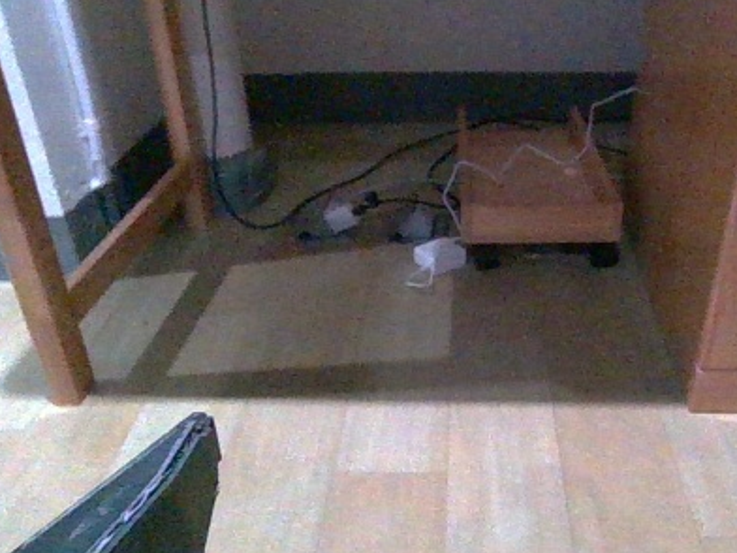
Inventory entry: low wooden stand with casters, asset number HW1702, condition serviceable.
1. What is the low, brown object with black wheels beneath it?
It is a low wooden tray or stand on wheels.
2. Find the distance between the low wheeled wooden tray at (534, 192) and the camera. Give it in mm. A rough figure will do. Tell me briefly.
Around 1216mm.
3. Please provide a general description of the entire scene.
The photo shows a pale, wood-patterned floor beneath what appears to be a wooden desk, with a wheeled wooden tray near the wall. Black and white cables and small white box-like items lie on the shaded floor. Part of a dark gripper is visible at the lower left.
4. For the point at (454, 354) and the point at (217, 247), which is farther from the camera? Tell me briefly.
Probably the point at (217, 247).
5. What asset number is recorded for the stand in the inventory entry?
HW1702
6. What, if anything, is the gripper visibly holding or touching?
Nothing visible
